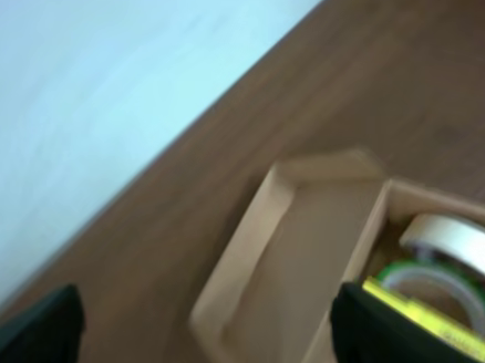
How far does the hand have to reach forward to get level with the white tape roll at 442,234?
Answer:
6.1in.
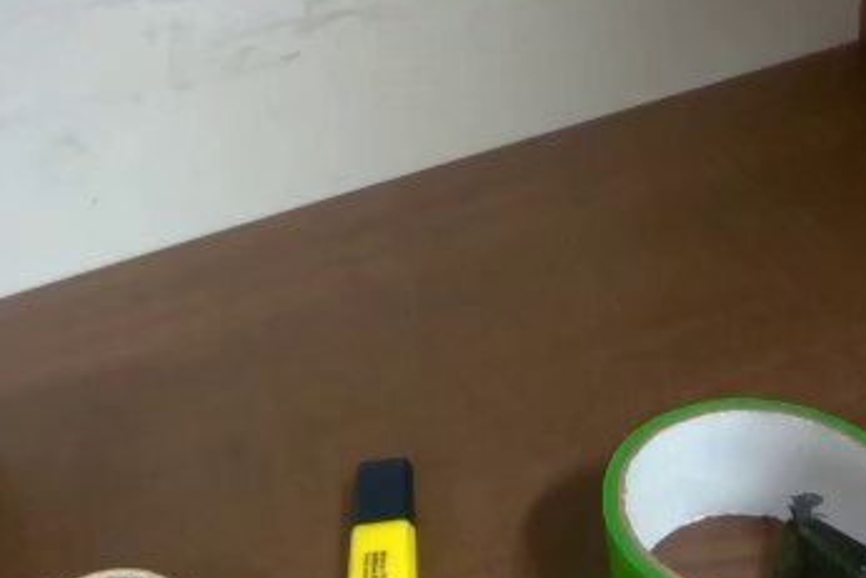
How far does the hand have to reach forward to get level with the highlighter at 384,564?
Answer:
5.8in.
